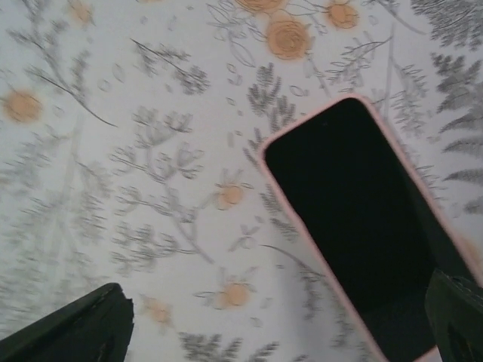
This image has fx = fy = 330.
Distance from the fingertips to the pink phone case at (425, 192): 13.9 cm.
